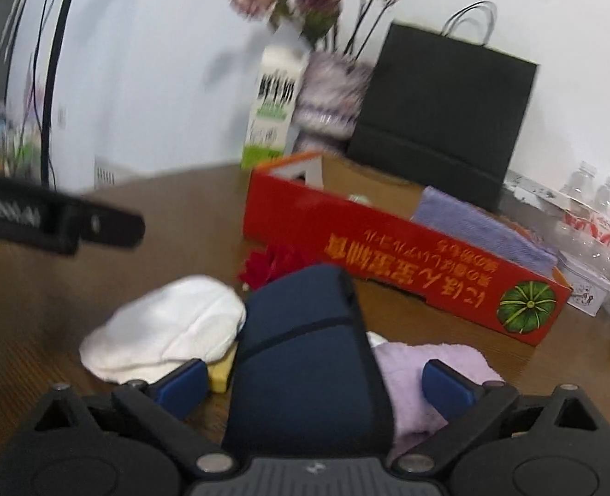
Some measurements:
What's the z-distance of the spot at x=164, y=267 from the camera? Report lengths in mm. 260 millimetres.
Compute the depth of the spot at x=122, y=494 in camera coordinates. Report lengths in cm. About 3.9 centimetres from the camera.
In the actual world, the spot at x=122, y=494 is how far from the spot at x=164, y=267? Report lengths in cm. About 23.6 centimetres apart.
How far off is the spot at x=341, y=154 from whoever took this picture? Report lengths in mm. It's 587 millimetres away.
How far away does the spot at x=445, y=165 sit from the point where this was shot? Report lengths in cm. Somewhere near 48.7 centimetres.
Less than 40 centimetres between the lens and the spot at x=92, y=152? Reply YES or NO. NO
